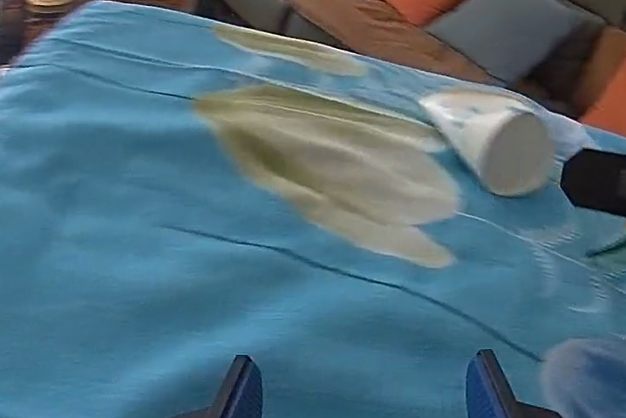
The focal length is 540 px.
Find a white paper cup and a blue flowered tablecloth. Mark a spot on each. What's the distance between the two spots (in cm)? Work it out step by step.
White paper cup: at (504, 146), depth ~ 30.0 cm
Blue flowered tablecloth: at (98, 277), depth ~ 16.8 cm
Difference in the image plane ~ 18.4 cm
Depth difference = 30.0 - 16.8 = 13.2 cm
Total distance = sqrt(difference in the image plane**2 + depth difference**2) = sqrt(18.4**2 + 13.2**2) = 22.6 cm
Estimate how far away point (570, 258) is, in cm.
29.1
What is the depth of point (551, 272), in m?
0.273
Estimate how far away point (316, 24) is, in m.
1.518
